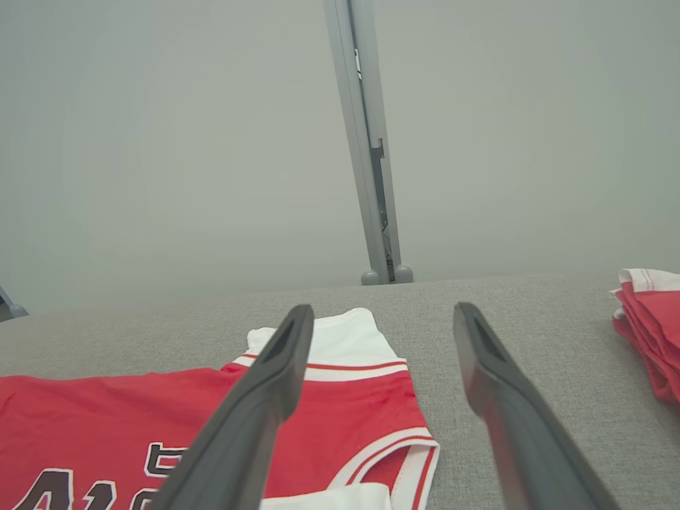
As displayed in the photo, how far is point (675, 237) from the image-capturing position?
603 mm

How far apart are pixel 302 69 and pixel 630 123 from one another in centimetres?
56.8

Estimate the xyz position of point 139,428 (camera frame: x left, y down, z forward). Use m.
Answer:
(0.162, 0.140, 0.286)

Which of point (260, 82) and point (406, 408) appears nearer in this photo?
point (406, 408)

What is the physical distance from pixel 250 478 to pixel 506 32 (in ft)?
2.24

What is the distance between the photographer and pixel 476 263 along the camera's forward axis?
711 millimetres

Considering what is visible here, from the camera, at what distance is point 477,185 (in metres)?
0.65

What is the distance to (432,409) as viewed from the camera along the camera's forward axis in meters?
0.25

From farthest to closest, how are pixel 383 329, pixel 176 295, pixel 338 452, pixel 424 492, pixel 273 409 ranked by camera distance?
pixel 176 295
pixel 383 329
pixel 338 452
pixel 424 492
pixel 273 409

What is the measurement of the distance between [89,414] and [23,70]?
0.74 metres

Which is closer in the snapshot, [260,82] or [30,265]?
[260,82]

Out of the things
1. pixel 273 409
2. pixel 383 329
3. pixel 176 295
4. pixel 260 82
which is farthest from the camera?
pixel 176 295

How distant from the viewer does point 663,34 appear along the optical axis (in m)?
0.49

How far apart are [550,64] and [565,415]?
56.5cm

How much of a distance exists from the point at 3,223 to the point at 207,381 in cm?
88.4

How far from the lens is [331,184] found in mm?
699

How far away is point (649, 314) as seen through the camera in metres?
0.23

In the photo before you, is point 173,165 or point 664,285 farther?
point 173,165

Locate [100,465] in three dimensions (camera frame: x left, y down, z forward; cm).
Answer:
(17.7, 15.5, 26.0)

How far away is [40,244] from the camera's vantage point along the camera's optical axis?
88.0cm

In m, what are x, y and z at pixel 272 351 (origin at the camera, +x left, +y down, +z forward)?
(0.017, 0.025, 0.090)

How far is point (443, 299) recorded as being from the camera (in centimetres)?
38.6

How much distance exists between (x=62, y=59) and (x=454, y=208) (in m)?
0.77
